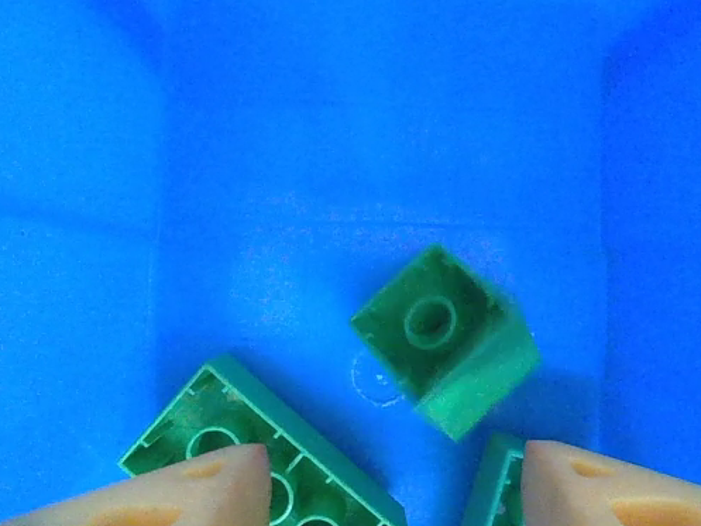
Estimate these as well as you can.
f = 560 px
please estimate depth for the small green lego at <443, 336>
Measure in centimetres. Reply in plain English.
From where the picture was taken, the small green lego at <443, 336> is about 13.6 centimeters away.

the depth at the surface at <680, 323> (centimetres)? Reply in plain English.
In this image, the depth of the surface at <680, 323> is roughly 12.1 centimeters.

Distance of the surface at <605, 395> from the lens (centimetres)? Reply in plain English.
Along the camera's viewing axis, the surface at <605, 395> is 15.2 centimeters out.

